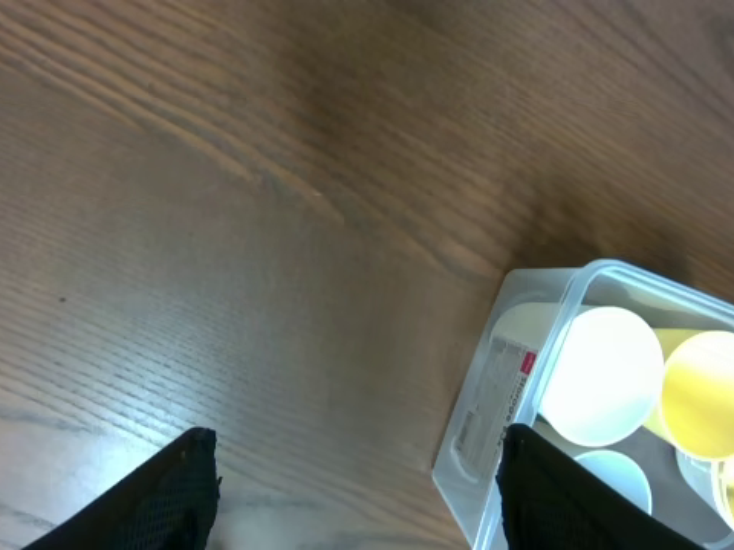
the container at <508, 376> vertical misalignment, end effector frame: down: 106 millimetres
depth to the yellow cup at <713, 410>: 296 millimetres
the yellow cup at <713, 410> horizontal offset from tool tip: right: 221 millimetres
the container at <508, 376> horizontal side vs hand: right
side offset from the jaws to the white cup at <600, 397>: right: 140 millimetres
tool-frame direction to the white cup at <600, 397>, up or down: down
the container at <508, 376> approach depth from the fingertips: 161 millimetres
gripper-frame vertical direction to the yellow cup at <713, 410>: down
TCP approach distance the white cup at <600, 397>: 146 millimetres
